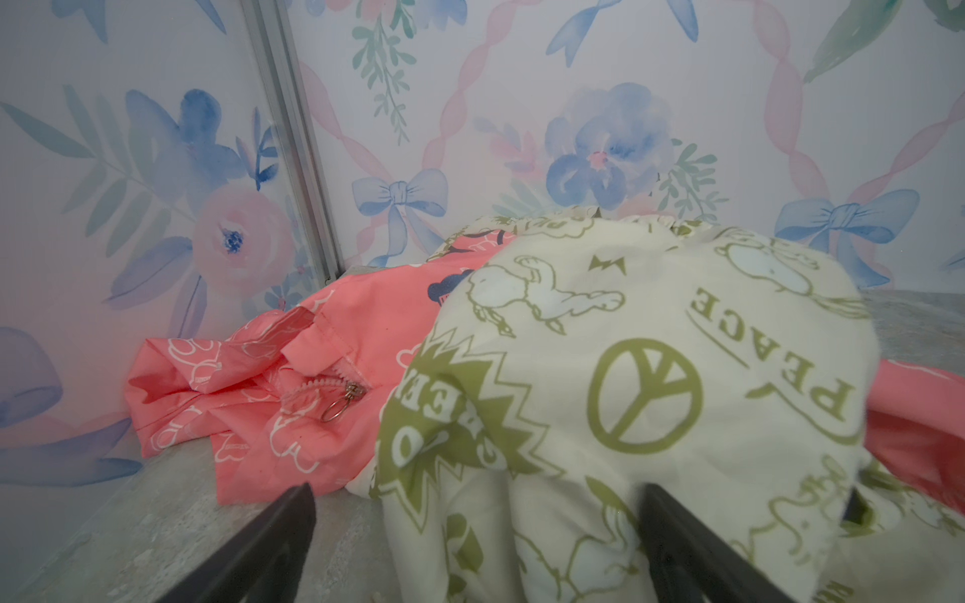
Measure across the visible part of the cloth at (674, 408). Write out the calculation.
Real size ≈ 12.8 cm
Edge pixels: (383, 410), (864, 408)
Size in pixels = √((864 − 383)² + (410 − 408)²) = 481 px
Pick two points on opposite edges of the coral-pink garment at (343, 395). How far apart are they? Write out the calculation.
Real size ≈ 9.9 cm
Edge pixels: (311, 296), (366, 463)
Size in pixels = √((366 − 311)² + (463 − 296)²) = 176 px
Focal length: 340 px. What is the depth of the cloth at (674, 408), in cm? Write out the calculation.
Depth = focal length × real size ÷ size in pixels = 340 × 12.8 ÷ 481 = 9.0 cm
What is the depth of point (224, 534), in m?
0.202
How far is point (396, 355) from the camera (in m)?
0.197
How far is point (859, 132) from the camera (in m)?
0.375
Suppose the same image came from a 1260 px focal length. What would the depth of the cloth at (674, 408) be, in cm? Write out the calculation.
Depth = focal length × real size ÷ size in pixels = 1260 × 12.8 ÷ 481 = 33.5 cm
